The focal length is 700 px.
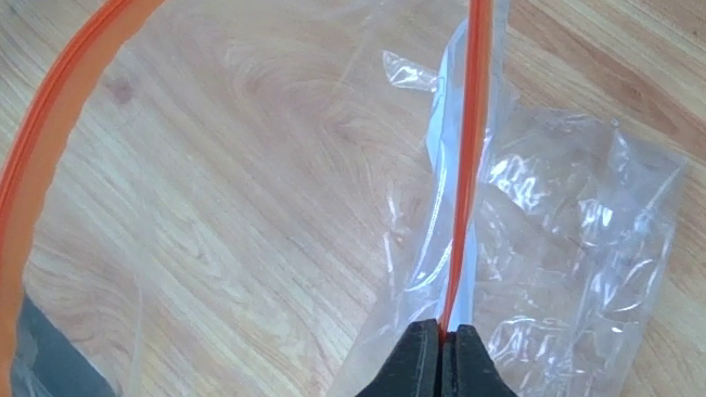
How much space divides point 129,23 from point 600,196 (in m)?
0.259

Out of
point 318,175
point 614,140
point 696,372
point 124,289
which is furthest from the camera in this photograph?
point 124,289

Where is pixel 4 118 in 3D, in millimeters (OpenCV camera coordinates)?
(-187, -42, 410)

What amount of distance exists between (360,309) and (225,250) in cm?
7.6

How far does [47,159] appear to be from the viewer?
1.295 ft

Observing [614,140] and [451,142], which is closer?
[614,140]

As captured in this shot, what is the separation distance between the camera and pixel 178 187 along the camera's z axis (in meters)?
0.365

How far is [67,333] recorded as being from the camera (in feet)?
1.225

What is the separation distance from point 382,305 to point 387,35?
127 mm

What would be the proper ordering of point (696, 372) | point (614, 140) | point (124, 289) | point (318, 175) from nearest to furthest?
point (696, 372)
point (614, 140)
point (318, 175)
point (124, 289)

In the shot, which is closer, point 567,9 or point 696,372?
point 696,372

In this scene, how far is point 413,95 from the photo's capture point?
0.329 meters

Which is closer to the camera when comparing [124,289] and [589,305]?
[589,305]

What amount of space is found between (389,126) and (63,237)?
7.23 inches

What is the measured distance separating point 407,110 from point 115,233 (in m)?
0.163

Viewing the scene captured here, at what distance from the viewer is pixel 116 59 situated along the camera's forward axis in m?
0.390

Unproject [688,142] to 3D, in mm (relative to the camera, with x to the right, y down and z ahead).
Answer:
(141, -24, 283)

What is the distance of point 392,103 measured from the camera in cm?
33.2

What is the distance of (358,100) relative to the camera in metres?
0.339

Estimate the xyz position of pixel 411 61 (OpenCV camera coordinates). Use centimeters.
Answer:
(2.8, -6.4, 33.3)

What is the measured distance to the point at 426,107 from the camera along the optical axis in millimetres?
326

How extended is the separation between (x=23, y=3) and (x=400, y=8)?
218 millimetres

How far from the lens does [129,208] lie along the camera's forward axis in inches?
14.67
